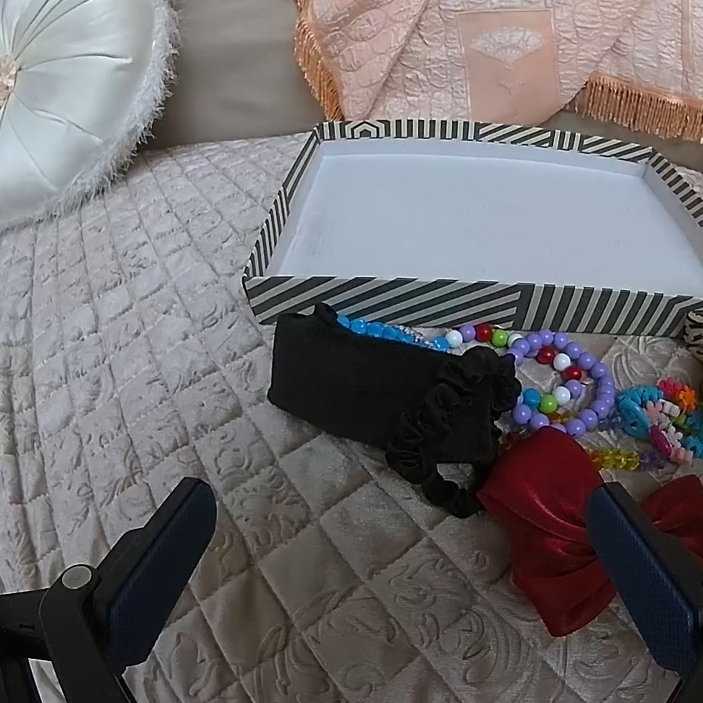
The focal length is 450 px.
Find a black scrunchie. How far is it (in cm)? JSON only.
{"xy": [428, 406], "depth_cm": 16.3}
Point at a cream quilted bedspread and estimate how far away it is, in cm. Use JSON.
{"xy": [352, 638], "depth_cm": 14.4}
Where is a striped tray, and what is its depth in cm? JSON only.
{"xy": [412, 230], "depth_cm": 30.6}
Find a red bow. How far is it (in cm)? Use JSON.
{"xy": [537, 491], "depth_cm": 15.7}
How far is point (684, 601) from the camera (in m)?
0.061
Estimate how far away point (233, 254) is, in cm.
30.2
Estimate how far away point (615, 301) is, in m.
0.222
